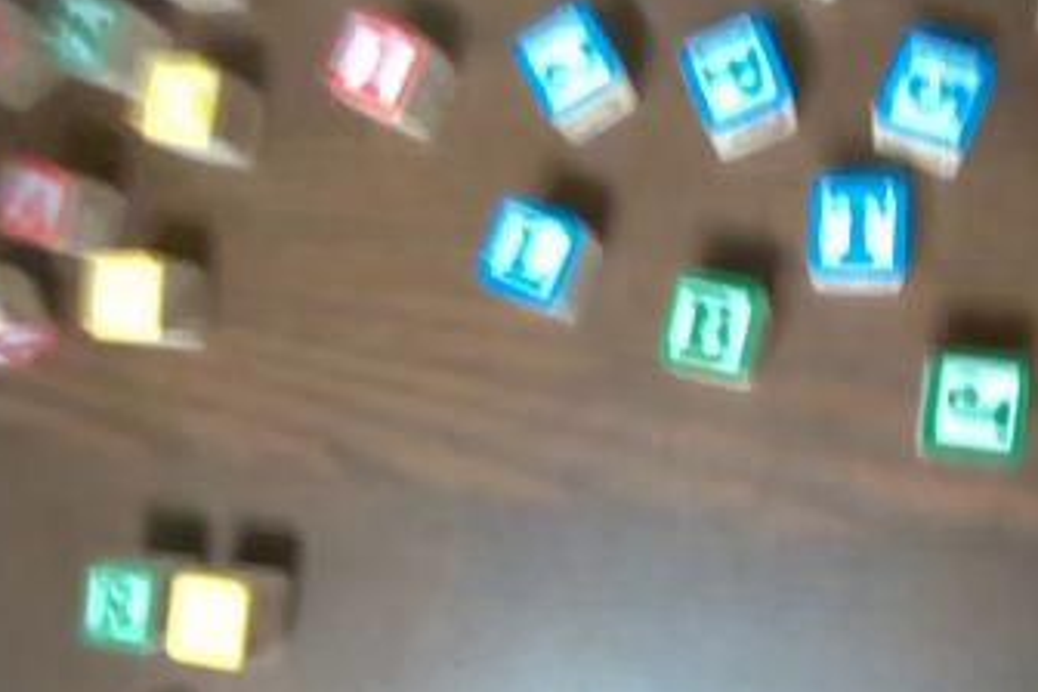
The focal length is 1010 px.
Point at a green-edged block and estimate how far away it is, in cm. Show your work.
Position in the image: (977, 381)
Edges: (969, 462), (979, 351)
Span in the image = sqrt((979 - 969)**2 + (462 - 351)**2) = 111 px
True span ~ 3.4 cm
Distance = focal length * true span / span in the image = 1010 * 3.4 / 111 = 30.9 cm
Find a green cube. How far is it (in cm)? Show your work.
Position in the image: (718, 316)
Edges: (704, 378), (725, 272)
Span in the image = sqrt((725 - 704)**2 + (378 - 272)**2) = 108 px
True span ~ 3.6 cm
Distance = focal length * true span / span in the image = 1010 * 3.6 / 108 = 33.7 cm
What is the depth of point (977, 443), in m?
0.307
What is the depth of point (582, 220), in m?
0.369
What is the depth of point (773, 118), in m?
0.333
